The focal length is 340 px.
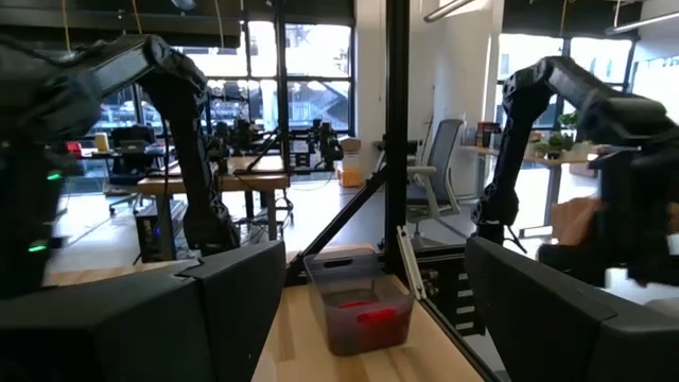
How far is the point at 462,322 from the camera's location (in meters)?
0.792

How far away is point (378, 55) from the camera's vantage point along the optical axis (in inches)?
189.60

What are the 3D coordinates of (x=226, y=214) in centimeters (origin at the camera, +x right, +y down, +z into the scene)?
(-21.6, 3.8, 63.7)

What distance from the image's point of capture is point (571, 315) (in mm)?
62

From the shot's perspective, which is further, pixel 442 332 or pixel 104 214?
pixel 104 214

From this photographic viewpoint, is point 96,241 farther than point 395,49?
Yes

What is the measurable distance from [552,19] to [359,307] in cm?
604.0

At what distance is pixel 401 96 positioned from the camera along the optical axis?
2.173ft

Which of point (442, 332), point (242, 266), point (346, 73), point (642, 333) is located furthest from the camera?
point (346, 73)

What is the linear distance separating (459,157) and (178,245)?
338.3cm

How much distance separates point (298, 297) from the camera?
2.148 ft

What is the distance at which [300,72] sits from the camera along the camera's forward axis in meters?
4.660

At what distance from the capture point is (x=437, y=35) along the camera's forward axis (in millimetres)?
4872

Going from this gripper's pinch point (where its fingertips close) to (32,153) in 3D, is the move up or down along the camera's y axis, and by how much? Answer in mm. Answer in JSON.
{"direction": "up", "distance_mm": 51}

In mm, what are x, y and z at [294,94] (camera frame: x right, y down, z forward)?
(-668, -1364, 4717)

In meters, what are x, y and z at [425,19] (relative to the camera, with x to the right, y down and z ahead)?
(1.157, -2.438, 4.766)

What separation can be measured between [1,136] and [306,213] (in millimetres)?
3392

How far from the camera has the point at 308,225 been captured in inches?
128.44

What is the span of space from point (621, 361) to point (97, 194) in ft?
16.408

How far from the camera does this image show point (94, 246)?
2.943 m

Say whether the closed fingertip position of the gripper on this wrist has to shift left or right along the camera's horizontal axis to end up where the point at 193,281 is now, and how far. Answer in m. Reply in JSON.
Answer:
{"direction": "left", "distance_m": 0.036}

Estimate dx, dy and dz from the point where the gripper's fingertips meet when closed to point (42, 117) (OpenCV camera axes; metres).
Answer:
(-0.250, -0.081, 0.162)

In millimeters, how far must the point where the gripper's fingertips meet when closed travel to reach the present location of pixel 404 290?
507

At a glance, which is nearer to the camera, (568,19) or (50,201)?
(50,201)

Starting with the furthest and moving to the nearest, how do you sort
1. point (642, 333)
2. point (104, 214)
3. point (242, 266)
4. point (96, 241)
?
point (104, 214), point (96, 241), point (242, 266), point (642, 333)

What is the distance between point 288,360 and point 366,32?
4.912 metres

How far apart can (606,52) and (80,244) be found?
7099 mm
